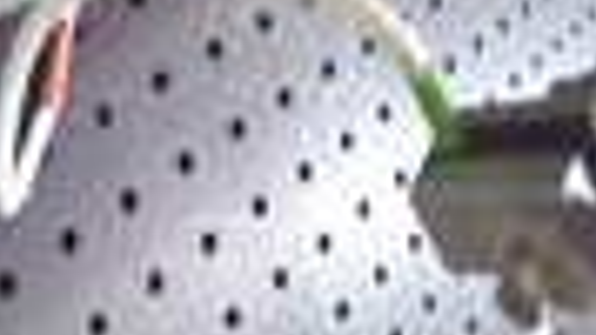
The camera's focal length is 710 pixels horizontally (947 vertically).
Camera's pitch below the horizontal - 54°
